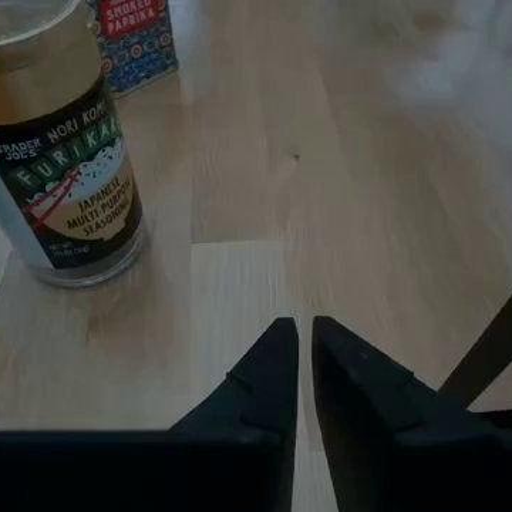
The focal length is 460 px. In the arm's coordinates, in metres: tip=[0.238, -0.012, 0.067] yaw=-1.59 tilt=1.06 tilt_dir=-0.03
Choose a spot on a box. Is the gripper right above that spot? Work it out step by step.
Box: pixel (131, 22)
Where the gripper would land: (284, 449)
Offset right in the image: about -0.089 m
Offset up in the image: about 0.235 m
Image right, in the arm's axes = (cos(yaw), sin(yaw)) = (cos(-1.59), sin(-1.59)) = (-0.019, -1.000)
Image up, in the arm's axes = (-sin(yaw), cos(yaw)) = (1.000, -0.019)
Move = offset right * image right + offset up * image up = -0.089 * (-0.019, -1.000) + 0.235 * (1.000, -0.019) = (0.237, 0.085) m
Goal = tip + move = (0.238, -0.012) + (0.237, 0.085) = (0.475, 0.073) m
Length of the move = sqrt(0.237^2 + 0.085^2) = 0.252 m
Lined up (within 0.02 m)? 0.252 >= 0.02, so no
